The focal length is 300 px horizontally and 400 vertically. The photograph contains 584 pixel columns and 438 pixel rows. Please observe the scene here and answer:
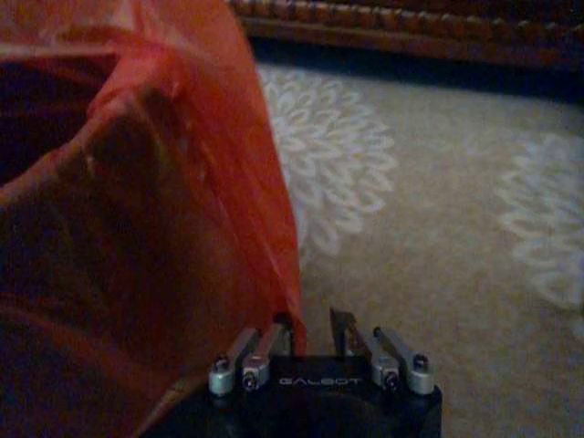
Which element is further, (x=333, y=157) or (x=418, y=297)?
(x=333, y=157)

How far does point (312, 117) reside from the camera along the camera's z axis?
591 millimetres

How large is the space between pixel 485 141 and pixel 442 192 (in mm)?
154

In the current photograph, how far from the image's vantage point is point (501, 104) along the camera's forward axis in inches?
23.95

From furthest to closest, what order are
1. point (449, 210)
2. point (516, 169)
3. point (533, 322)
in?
point (516, 169) → point (449, 210) → point (533, 322)

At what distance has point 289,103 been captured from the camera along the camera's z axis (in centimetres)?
62.1

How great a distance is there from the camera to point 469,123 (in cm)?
57.2

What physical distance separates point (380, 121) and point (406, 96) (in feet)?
0.332

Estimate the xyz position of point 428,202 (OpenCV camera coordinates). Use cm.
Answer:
(20.7, -2.6, 45.9)

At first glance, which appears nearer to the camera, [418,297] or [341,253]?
[418,297]

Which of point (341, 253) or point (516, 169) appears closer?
point (341, 253)

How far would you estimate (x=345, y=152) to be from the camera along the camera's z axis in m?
0.529

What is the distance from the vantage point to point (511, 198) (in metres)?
0.460

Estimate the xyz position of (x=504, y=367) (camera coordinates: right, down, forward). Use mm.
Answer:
(226, 116, 319)

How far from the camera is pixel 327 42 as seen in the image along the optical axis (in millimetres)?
580

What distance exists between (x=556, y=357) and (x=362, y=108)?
43.0cm

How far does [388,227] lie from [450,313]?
0.120m

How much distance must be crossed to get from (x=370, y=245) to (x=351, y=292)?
6.7 centimetres

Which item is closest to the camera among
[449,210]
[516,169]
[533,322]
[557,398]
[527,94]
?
[557,398]

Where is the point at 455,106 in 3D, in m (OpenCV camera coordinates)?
(0.329, -0.181, 0.605)

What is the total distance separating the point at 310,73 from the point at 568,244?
52.4 centimetres

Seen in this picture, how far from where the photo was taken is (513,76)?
67.3 centimetres

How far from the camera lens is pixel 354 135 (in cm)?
55.6
